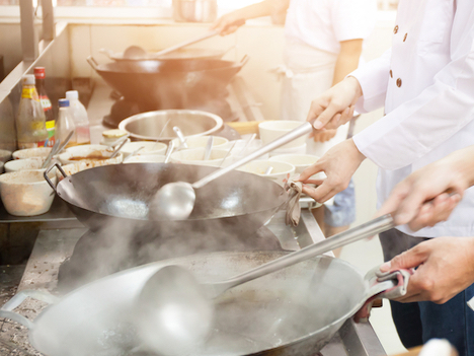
What's the real length of the plastic sauce bottle seen at x=46, y=104, longest dimension? Tell me briefly.
around 0.20 metres

Looking at this photo, what's the depth of the plastic sauce bottle seen at x=46, y=104? Answer in a sentence.
The plastic sauce bottle seen at x=46, y=104 sits about 2.29 metres away.

Out of the kitchen utensil seen at x=191, y=304 and the steel wok seen at x=144, y=182, which one is the farther away? Tell me briefly.
The steel wok.

